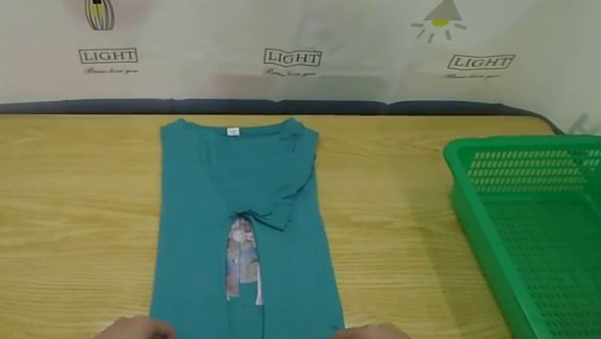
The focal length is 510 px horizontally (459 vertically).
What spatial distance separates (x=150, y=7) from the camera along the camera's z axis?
2.245 feet

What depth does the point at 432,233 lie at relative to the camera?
761 mm

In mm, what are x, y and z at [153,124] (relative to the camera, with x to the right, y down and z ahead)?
(-244, -82, 819)

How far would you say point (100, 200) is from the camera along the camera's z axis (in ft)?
2.317

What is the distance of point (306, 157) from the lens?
2.628 ft

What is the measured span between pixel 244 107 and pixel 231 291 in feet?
1.201

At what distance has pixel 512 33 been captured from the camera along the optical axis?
31.66 inches

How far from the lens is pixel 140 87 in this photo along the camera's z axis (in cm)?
80.9

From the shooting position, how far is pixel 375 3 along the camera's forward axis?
733 mm

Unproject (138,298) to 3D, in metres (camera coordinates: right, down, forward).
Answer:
(-0.200, 0.179, 0.625)

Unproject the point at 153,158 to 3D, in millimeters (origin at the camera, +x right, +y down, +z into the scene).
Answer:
(-226, -18, 765)

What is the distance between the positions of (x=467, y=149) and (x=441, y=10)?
223 millimetres

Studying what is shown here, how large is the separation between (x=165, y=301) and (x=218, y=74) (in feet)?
1.321

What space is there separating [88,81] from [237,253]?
394 millimetres

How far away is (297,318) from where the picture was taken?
64.2 cm

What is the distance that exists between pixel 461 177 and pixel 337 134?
0.221 m

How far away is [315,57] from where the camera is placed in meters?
0.806
